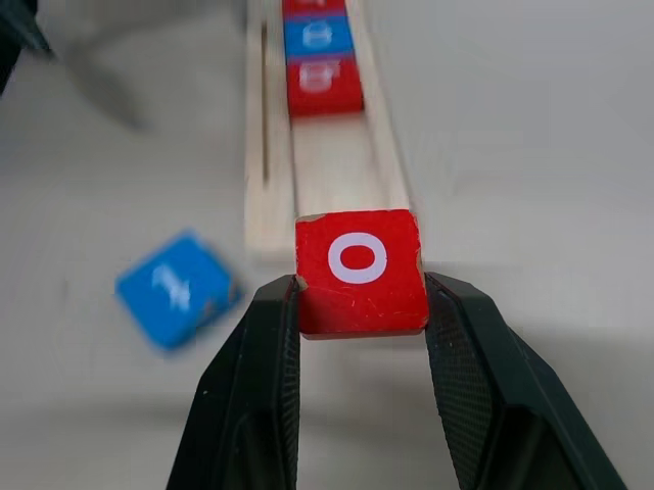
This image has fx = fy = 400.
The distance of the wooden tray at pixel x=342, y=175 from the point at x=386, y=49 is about 7.4 cm.
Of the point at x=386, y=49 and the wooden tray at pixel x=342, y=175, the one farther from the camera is the point at x=386, y=49.
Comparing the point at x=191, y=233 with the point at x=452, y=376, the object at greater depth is the point at x=191, y=233.
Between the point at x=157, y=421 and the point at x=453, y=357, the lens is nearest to the point at x=453, y=357.
